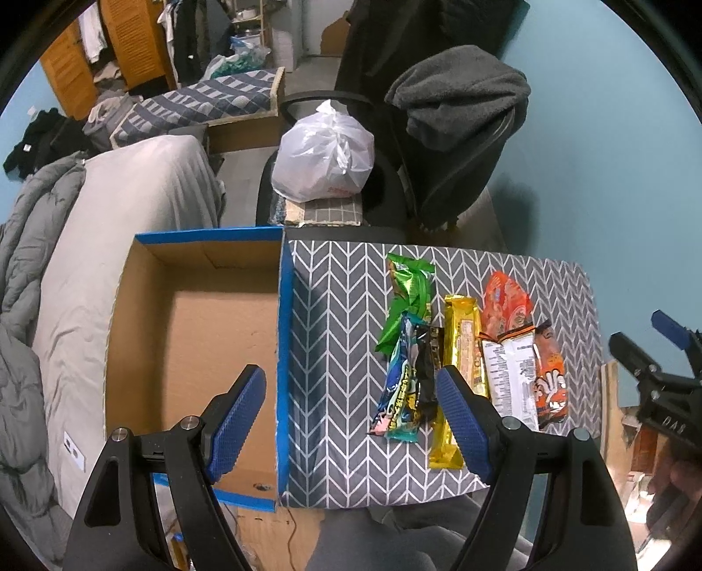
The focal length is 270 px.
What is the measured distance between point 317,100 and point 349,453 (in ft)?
2.93

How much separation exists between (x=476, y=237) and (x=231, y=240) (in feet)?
3.08

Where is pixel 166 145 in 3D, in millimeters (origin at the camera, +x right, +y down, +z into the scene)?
(-770, -638, 812)

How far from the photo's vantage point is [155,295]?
33.8 cm

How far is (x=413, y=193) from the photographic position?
0.63 metres

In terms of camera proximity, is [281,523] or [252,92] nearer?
[281,523]

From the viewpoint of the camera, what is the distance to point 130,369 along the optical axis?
0.883ft

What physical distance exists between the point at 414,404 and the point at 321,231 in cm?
33.7

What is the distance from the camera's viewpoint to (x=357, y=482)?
11.76 inches

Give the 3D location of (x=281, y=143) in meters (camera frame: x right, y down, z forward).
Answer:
(-0.173, -0.393, 0.600)

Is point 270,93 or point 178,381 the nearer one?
point 178,381

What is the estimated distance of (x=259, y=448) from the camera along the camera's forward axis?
0.30m

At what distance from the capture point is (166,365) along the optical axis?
32.7 cm

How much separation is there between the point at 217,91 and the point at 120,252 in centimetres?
114.2

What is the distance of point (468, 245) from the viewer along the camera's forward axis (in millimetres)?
1027

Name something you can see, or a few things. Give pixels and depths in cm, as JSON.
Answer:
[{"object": "black packet", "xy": [426, 374], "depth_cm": 30.7}, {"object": "orange-and-white packet", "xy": [551, 378], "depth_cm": 27.1}, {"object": "orange packet", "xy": [507, 299], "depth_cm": 37.0}, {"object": "blue packet", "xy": [402, 387], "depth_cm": 28.9}, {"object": "gold bar", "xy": [461, 347], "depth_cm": 30.2}, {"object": "green packet", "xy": [410, 294], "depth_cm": 33.2}]

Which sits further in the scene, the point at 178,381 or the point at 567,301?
the point at 567,301

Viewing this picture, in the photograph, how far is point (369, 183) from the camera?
0.73 m
